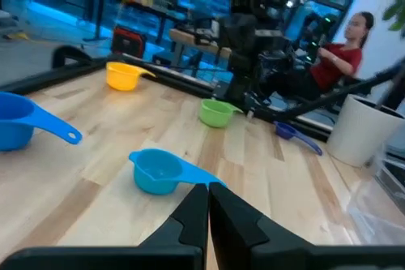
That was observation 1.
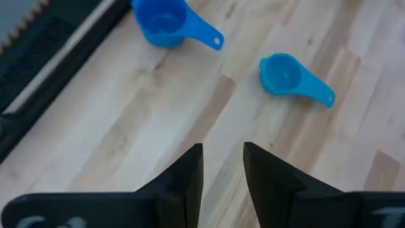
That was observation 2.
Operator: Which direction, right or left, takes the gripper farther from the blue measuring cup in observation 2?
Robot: left
